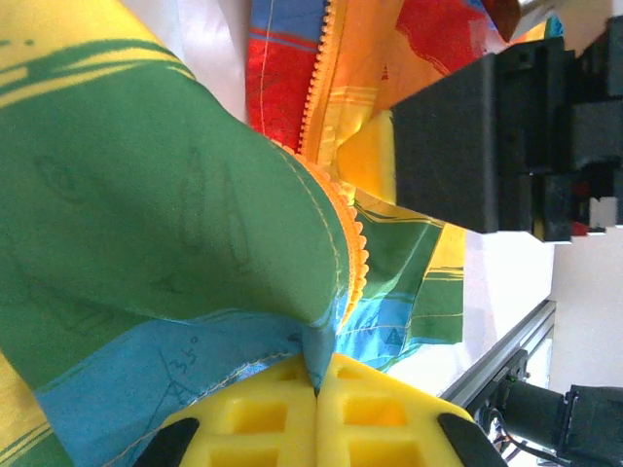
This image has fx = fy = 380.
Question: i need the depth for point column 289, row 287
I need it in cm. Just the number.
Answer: 7.3

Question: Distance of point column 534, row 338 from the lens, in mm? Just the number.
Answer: 587

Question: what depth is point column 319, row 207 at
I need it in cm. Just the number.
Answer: 7.6

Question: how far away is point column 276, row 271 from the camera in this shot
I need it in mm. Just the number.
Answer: 72

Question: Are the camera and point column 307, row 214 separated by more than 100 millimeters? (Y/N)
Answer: N

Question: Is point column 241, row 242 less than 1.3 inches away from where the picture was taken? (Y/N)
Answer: N

